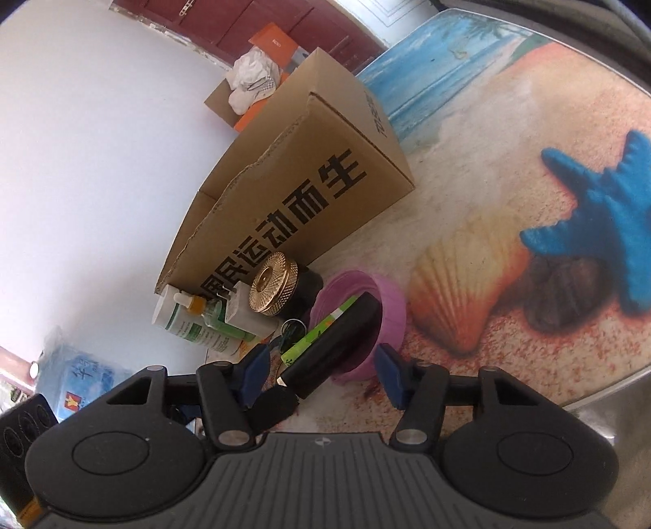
Looking from the camera, how much further away is the spot at pixel (403, 216) than the spot at pixel (327, 360)? Spell it out.

seven centimetres

If I'm looking through this camera, how far away is the spot at pixel (488, 267)? Spell it out.

fifteen centimetres

Looking at this photo, is the spot at pixel (274, 214) or the spot at pixel (144, 132) farther from where the picture was taken?

the spot at pixel (144, 132)

What depth does the camera see the spot at pixel (490, 228) at? Spell it out.

sixteen centimetres

How far is the spot at pixel (327, 360) located from the spot at pixel (274, 214)? Spell it out.

fourteen centimetres

How far from the spot at pixel (488, 267) is the spot at pixel (144, 132)? Spell it out.

one hundred forty centimetres

What depth would a depth sensor at the camera report for the spot at pixel (298, 241)? Spell it out.

twenty-seven centimetres

